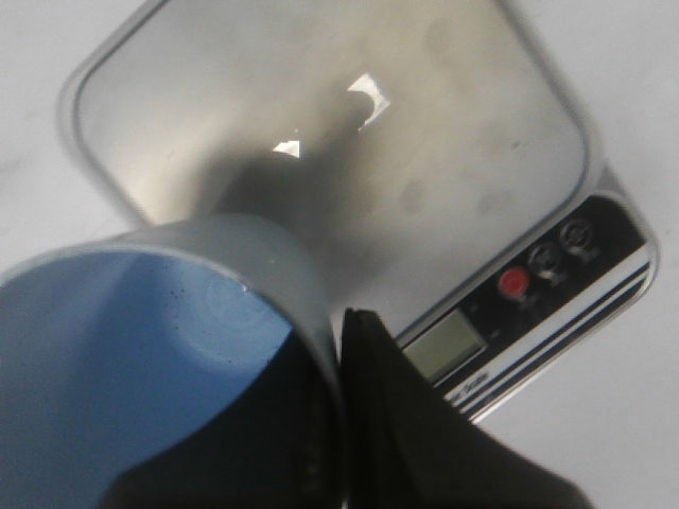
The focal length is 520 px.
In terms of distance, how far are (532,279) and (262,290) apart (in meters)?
0.119

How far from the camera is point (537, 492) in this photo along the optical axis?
0.194ft

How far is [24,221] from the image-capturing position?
218mm

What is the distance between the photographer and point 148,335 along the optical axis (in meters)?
0.165

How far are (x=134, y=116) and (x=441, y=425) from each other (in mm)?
146

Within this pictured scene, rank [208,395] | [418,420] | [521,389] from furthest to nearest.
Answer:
[521,389] > [208,395] > [418,420]

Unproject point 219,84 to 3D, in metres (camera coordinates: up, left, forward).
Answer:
(0.048, 0.040, 0.172)

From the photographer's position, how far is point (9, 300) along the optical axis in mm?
123

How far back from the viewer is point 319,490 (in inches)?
2.44

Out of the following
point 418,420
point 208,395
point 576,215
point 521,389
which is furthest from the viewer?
point 521,389

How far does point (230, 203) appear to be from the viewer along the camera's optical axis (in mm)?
180

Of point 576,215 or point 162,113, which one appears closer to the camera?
point 162,113

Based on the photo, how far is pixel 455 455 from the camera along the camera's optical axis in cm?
6.7

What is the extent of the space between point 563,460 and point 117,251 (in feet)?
0.700

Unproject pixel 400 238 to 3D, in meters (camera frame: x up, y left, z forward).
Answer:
(-0.003, -0.021, 0.184)

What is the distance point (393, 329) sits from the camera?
0.628ft

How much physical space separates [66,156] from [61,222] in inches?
1.08

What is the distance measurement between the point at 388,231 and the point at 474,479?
0.125 metres

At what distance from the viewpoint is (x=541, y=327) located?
0.208 m

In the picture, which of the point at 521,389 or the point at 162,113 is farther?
the point at 521,389

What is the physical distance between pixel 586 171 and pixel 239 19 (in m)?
0.127

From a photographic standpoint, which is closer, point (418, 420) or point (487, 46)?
point (418, 420)

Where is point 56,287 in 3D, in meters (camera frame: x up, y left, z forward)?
(-0.015, 0.074, 0.138)
